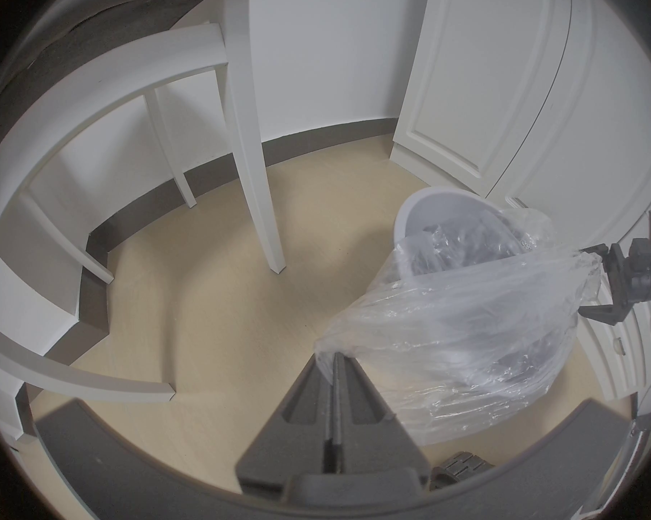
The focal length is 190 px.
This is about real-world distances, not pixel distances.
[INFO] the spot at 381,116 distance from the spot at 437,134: 41.5 cm
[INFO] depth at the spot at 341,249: 43.4 cm
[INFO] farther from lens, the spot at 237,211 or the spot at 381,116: The spot at 381,116
